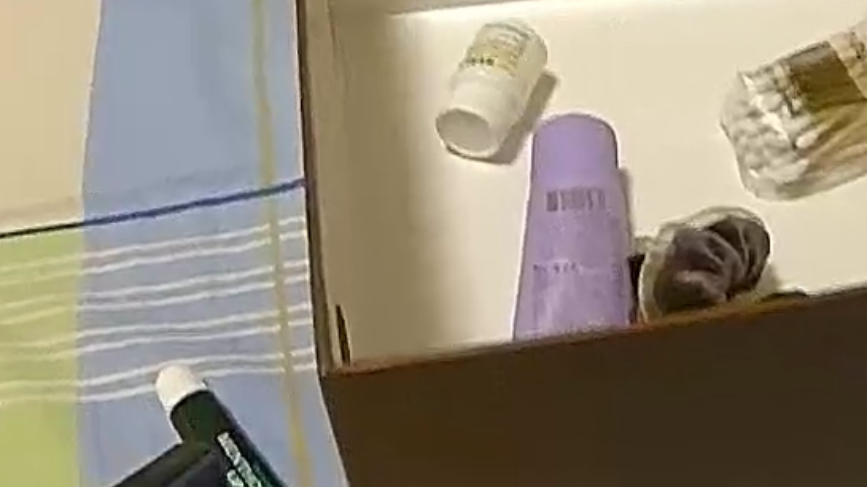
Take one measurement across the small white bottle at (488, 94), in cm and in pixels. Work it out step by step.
Actual span: about 5.2 cm
Opposite edges: (458, 155), (524, 24)
Span in the image = sqrt((524 - 458)^2 + (155 - 24)^2) = 147 px
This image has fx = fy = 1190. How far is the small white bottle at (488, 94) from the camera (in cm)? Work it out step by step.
Depth = focal length * actual span / span in the image = 1190 * 5.2 / 147 = 42.1 cm
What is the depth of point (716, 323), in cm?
23.0
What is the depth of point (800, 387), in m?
0.26
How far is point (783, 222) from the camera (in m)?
0.41
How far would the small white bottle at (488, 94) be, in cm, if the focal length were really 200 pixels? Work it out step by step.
Depth = focal length * actual span / span in the image = 200 * 5.2 / 147 = 7.1 cm
